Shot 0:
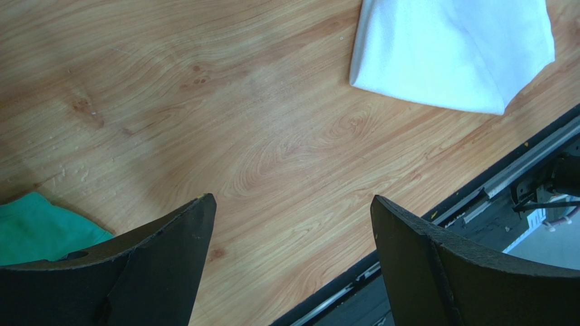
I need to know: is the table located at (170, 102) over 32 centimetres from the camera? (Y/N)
N
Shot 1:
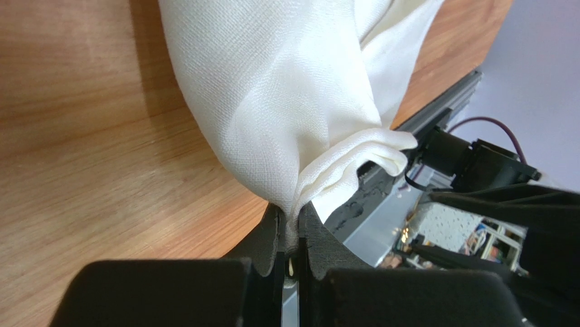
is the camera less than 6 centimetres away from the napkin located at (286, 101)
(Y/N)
N
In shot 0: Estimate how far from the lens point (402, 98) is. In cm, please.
33.5
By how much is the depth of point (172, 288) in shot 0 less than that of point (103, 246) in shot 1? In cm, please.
2.3
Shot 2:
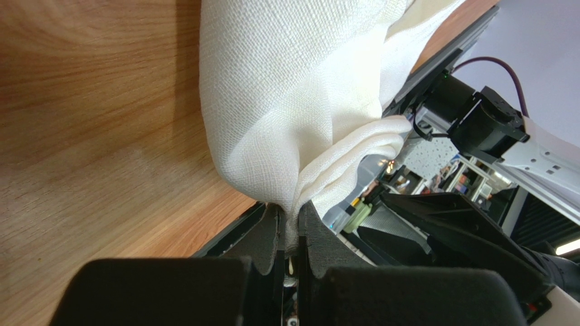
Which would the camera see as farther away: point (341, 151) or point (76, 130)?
point (341, 151)
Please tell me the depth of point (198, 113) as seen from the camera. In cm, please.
10.4
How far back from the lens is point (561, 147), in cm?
40.3
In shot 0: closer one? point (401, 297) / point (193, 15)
point (401, 297)
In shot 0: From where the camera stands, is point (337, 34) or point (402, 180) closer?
point (337, 34)
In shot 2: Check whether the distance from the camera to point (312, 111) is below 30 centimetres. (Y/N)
Y
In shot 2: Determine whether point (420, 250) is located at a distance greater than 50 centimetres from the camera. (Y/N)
N
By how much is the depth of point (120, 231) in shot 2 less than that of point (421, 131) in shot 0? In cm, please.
24.9
